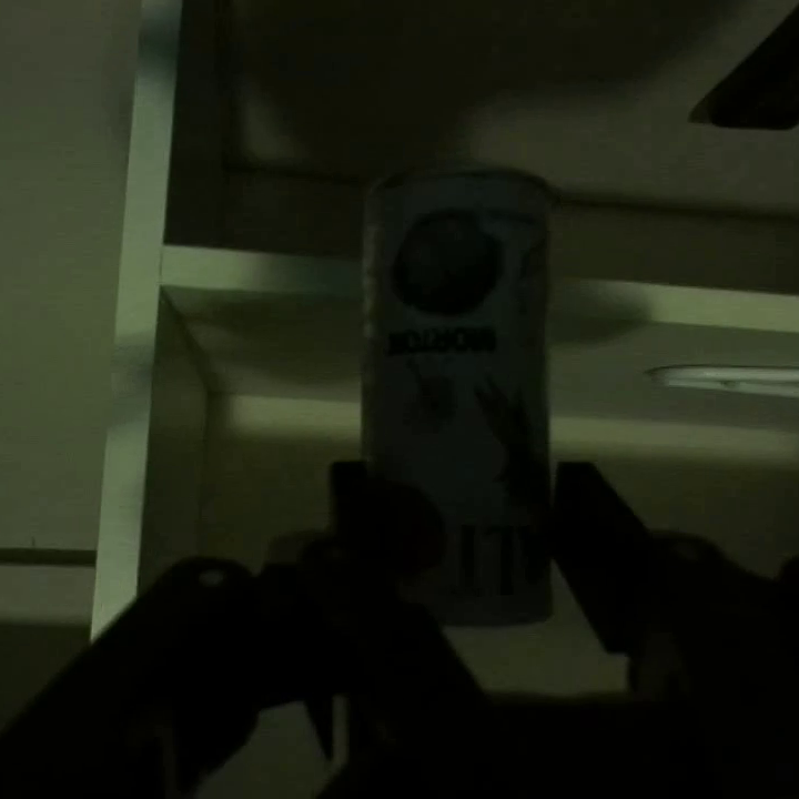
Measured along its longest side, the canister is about 8.7 centimetres.
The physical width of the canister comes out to 3.7 centimetres.
